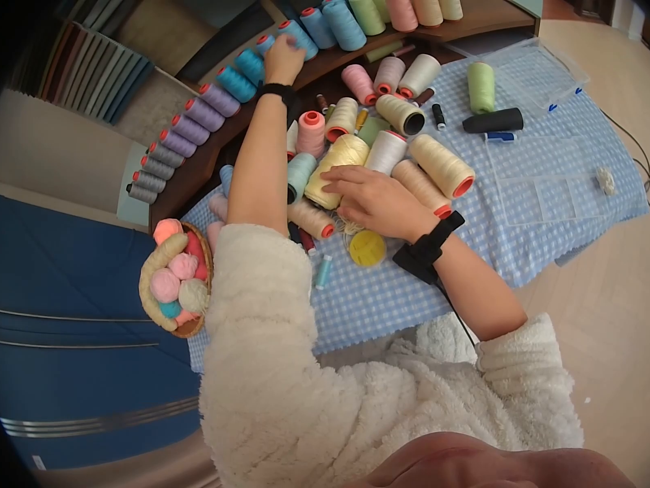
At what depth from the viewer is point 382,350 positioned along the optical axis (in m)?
0.57

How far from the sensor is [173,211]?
1.916 feet

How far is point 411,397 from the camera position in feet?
0.79

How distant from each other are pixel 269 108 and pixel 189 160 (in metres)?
0.39

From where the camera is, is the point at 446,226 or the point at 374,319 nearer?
the point at 446,226

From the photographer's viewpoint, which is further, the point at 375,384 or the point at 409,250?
the point at 409,250

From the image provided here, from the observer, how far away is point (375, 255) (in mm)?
402

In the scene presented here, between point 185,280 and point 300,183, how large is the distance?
1.117ft

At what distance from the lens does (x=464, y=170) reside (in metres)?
0.29

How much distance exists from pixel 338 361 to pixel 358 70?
68.9 centimetres

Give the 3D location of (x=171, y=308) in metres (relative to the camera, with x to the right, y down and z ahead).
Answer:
(-0.368, 0.146, 0.498)

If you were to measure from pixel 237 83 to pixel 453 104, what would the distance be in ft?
1.47

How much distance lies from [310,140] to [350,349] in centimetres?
47.7

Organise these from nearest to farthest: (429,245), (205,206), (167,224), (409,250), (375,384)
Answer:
(375,384) → (429,245) → (409,250) → (167,224) → (205,206)

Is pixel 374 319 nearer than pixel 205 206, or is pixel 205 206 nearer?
pixel 374 319

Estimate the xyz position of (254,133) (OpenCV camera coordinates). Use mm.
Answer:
(-100, -153, 314)

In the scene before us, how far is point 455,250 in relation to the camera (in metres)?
0.28

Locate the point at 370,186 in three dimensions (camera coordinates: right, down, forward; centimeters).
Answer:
(6.0, -7.6, 32.3)

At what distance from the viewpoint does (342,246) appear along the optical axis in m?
0.44

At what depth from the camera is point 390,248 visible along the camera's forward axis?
0.40 meters

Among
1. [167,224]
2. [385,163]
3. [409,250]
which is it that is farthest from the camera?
[167,224]

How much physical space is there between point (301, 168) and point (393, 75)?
26.1cm

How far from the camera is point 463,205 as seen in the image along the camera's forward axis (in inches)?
13.75
